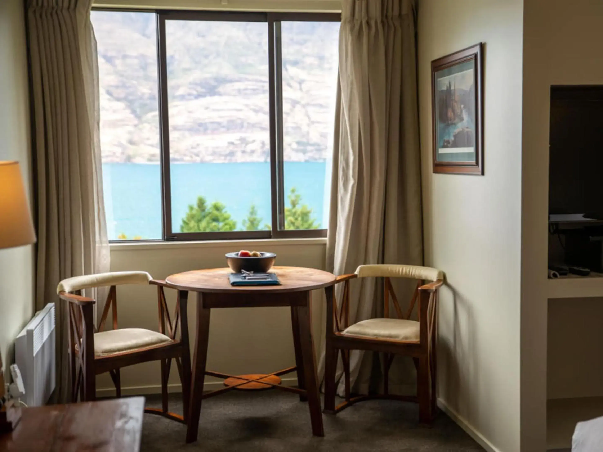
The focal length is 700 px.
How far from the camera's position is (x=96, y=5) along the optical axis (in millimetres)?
4082

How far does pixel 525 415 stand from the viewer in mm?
3080

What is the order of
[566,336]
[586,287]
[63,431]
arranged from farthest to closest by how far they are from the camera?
1. [566,336]
2. [586,287]
3. [63,431]

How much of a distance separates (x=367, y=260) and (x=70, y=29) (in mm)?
2161

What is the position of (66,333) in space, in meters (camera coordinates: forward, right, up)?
(3.96, -1.34, -0.61)

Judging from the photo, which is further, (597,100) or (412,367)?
(412,367)

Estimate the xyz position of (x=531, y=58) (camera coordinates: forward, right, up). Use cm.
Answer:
(296, 97, 71)

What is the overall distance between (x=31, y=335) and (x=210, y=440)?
1.04 meters

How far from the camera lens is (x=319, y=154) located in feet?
14.6

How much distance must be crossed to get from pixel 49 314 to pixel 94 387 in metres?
0.55

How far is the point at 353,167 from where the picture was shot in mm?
4168

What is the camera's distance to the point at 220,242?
4281 mm

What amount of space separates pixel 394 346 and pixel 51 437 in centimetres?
209

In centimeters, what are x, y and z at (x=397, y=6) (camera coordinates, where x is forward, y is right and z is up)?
(415, 57, 131)

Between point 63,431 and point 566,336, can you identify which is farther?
point 566,336

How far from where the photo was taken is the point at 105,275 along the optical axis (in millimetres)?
3844

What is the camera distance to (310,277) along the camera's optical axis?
379 centimetres

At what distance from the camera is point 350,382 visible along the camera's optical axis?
13.7ft

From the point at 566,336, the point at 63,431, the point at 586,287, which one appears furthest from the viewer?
the point at 566,336

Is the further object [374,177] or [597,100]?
[374,177]

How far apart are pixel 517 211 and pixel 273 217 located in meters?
1.78

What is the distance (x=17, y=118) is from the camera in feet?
11.8

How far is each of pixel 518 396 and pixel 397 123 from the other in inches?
71.2
